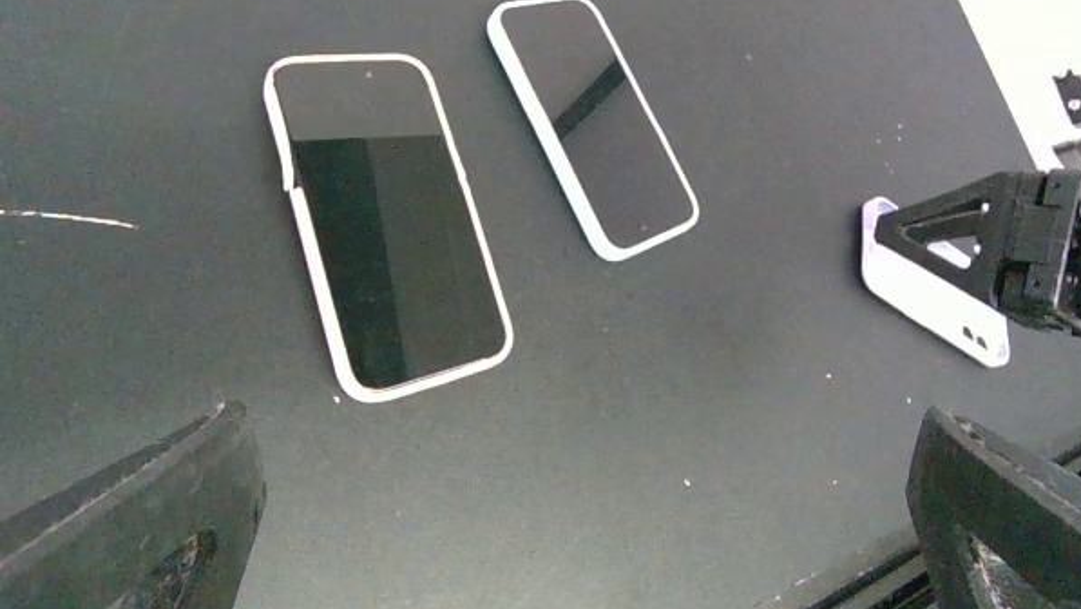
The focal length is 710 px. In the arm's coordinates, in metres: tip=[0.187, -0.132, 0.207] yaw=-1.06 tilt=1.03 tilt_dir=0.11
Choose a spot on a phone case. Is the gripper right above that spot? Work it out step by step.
Phone case: at (368, 394)
Going straight down, the gripper lands at: (279, 520)
Offset right in the picture: about 0.022 m
Offset up in the picture: about 0.045 m
Picture right, in the arm's axes = (cos(yaw), sin(yaw)) = (cos(-1.06), sin(-1.06)) = (0.489, -0.872)
Picture up, in the arm's axes = (-sin(yaw), cos(yaw)) = (0.872, 0.489)
Move = offset right * picture right + offset up * picture up = 0.022 * (0.489, -0.872) + 0.045 * (0.872, 0.489) = (0.050, 0.003) m
Target = tip + move = (0.187, -0.132) + (0.050, 0.003) = (0.237, -0.129) m
Distance to move = sqrt(0.050^2 + 0.003^2) = 0.050 m
Lined up (within 0.02 m)? 0.050 >= 0.02, so no
